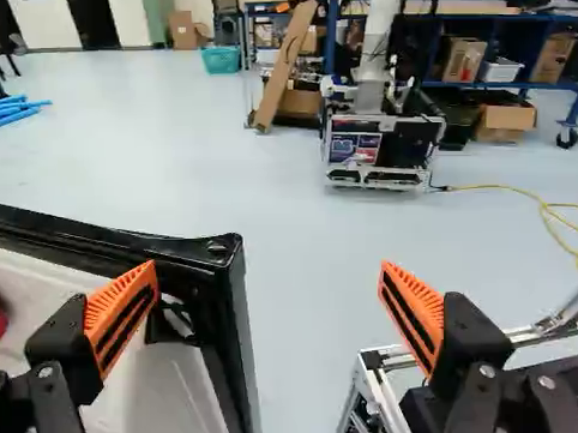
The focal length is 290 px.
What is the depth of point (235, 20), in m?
3.96
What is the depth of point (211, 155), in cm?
206.3
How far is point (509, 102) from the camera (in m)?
2.01
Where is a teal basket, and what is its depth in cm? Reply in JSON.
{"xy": [221, 58], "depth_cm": 389.8}
